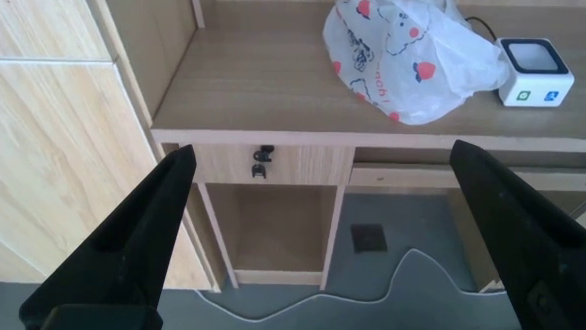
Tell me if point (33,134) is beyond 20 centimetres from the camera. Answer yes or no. Yes.
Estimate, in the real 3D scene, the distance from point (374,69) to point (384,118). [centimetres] About 8.1 centimetres.
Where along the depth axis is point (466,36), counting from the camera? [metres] About 0.367 metres.
